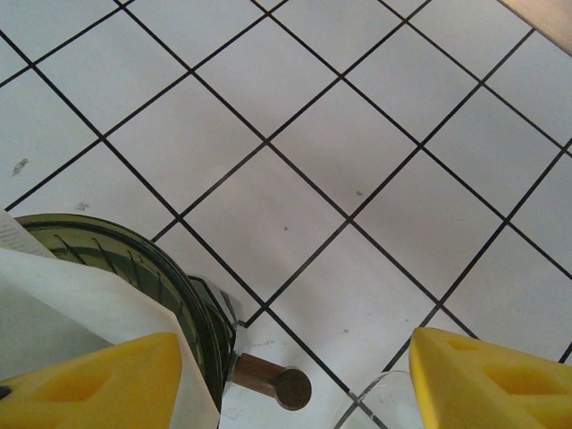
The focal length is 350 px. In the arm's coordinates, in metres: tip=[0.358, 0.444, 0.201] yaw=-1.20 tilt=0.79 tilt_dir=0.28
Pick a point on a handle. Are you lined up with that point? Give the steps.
Handle: pixel (255, 371)
Going straight down, the gripper lands at: (270, 341)
Error right in the picture ~ -0.011 m
Error up in the picture ~ -0.014 m
Picture right, in the arm's axes = (cos(yaw), sin(yaw)) = (cos(-1.20), sin(-1.20)) = (0.362, -0.932)
Picture up, in the arm's axes = (-sin(yaw), cos(yaw)) = (0.932, 0.362)
Move = error right * picture right + error up * picture up = -0.011 * (0.362, -0.932) + (-0.014) * (0.932, 0.362) = (-0.017, 0.005) m
Goal = tip + move = (0.358, 0.444) + (-0.017, 0.005) = (0.341, 0.449) m
Length of the move = sqrt((-0.017)**2 + 0.005**2) = 0.018 m
Lined up (within 0.02 m)? 0.018 < 0.02, so yes
